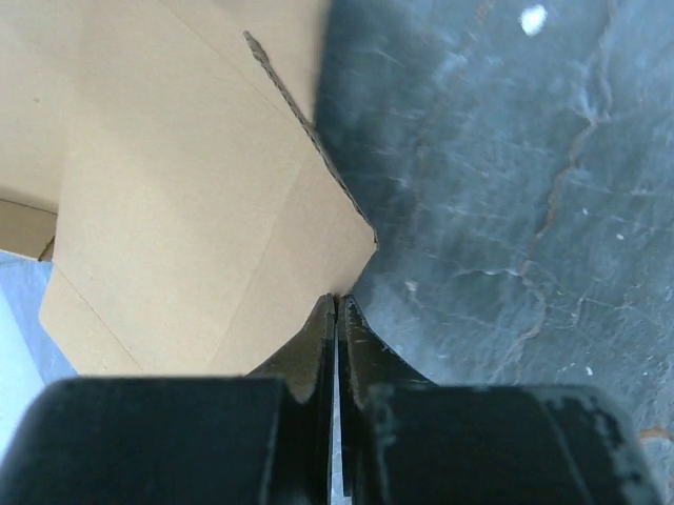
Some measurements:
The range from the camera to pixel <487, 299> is 5.8in.
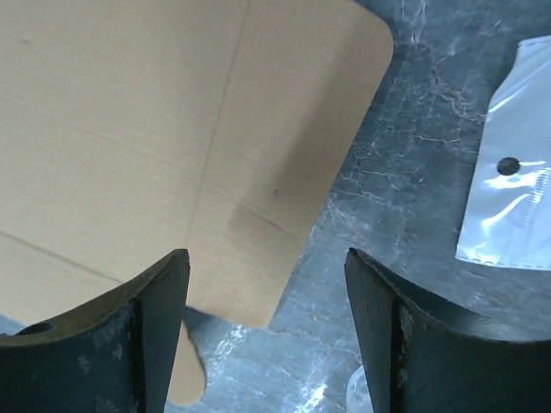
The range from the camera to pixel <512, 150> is 5.7in.
